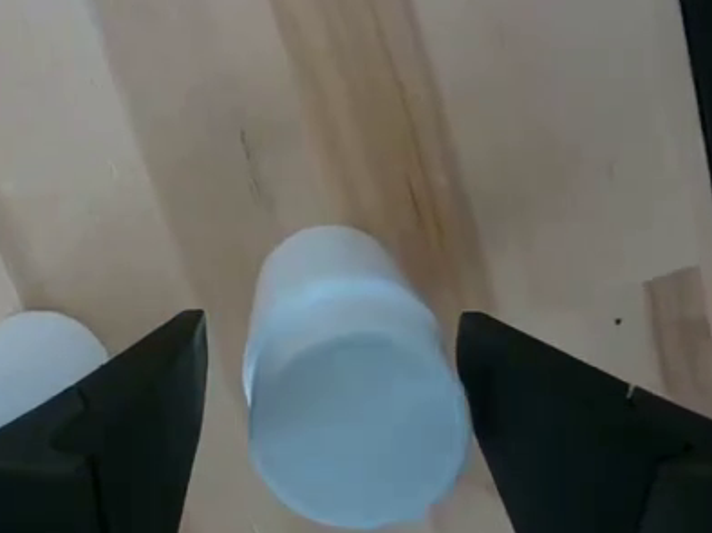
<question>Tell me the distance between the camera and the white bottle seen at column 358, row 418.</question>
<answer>approx. 0.085 meters</answer>
